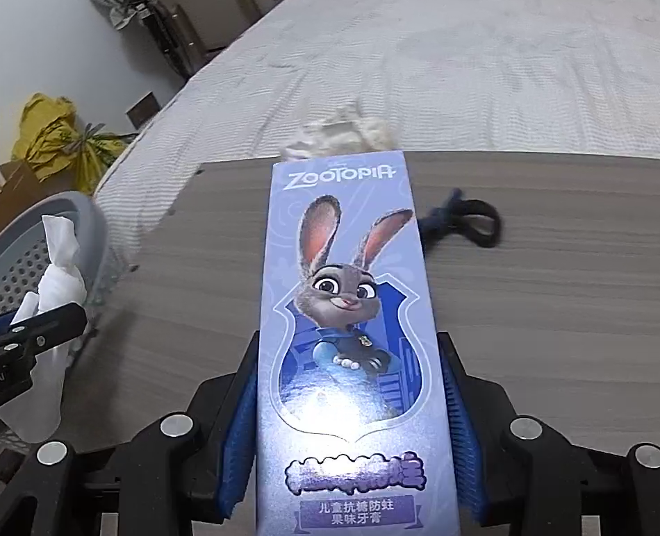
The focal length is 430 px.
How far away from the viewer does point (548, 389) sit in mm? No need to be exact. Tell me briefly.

158 mm from the camera.

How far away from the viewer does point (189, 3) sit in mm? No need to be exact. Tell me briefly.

1154 mm from the camera.

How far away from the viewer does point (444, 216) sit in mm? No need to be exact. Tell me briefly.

221 mm from the camera.

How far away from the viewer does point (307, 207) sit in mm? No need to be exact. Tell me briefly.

125 mm from the camera.

